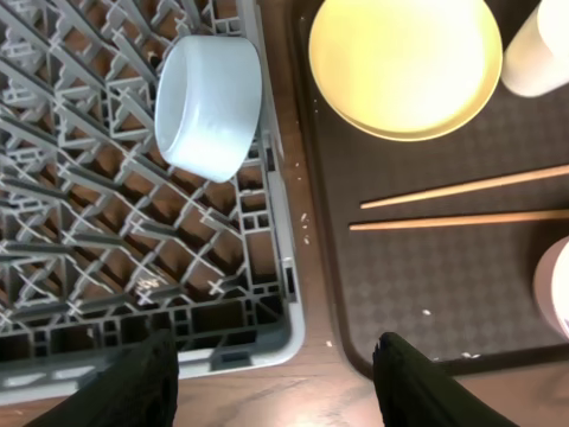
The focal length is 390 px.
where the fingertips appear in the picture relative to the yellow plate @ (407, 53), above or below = below
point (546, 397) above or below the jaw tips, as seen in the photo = below
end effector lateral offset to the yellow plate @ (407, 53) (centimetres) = right 13.1
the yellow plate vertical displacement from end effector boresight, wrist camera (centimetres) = up 4.7
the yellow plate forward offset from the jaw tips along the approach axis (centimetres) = 34.7
